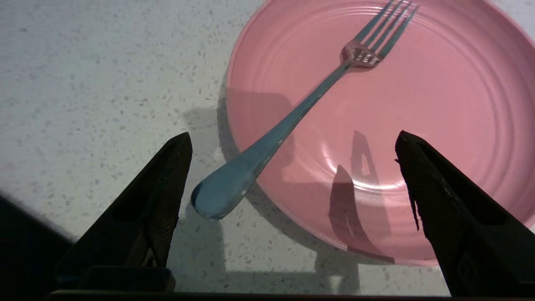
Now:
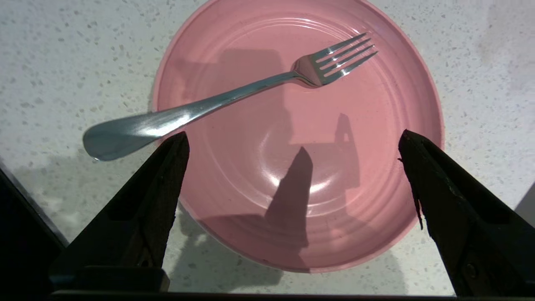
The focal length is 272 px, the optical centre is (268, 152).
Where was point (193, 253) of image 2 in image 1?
[333, 285]
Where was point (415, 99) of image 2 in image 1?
[481, 33]
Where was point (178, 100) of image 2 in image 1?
[252, 134]
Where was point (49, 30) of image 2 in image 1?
[108, 123]
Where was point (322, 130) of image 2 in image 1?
[400, 105]
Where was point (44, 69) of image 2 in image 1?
[117, 159]
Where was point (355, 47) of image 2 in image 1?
[391, 13]
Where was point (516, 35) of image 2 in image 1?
out of view
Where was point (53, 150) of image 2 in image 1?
hidden
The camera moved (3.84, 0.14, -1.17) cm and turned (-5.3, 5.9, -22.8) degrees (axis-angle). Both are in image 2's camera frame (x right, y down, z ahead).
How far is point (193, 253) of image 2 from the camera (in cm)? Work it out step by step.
In image 1: (333, 285)
Lens distortion: small
Without the rotation = (333, 285) rotated by (5.3, -5.9, 22.8) degrees = (254, 263)
Parallax in x = 254 − 193 = 61 px
Pixels from centre = 254 − 268 = -14 px
Depth = (focal length × move right − pixels from centre × move ahead) ÷ parallax = (272 × 3.84 − (-14) × (-1.17)) ÷ 61 = (1044.48 − 16.38) ÷ 61 = 1028.1 ÷ 61 = 16.9 cm
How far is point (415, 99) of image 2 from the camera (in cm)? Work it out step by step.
In image 1: (481, 33)
Lens distortion: small
Without the rotation = (481, 33) rotated by (5.3, -5.9, 22.8) degrees = (477, 97)
Parallax in x = 477 − 415 = 62 px
Pixels from centre = 477 − 268 = 209 px
Depth = (focal length × move right − pixels from centre × move ahead) ÷ parallax = (272 × 3.84 − 209 × (-1.17)) ÷ 62 = (1044.48 − (-244.53)) ÷ 62 = 1289.01 ÷ 62 = 20.8 cm
